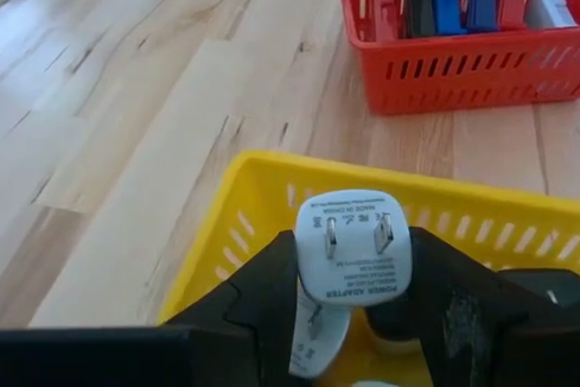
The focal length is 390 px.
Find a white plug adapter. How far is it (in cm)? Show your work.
Location: (352, 227)
Edge pixels: (347, 189), (360, 306)
Size in the image = √((360 - 347)² + (306 - 189)²) = 118 px
Physical size ≈ 3.0 cm
Depth = focal length × physical size / size in the image = 390 × 3.0 / 118 = 9.9 cm
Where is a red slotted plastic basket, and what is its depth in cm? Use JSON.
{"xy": [515, 67], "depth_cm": 18.9}
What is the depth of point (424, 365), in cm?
14.4
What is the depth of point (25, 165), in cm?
21.6
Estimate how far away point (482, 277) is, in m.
0.074
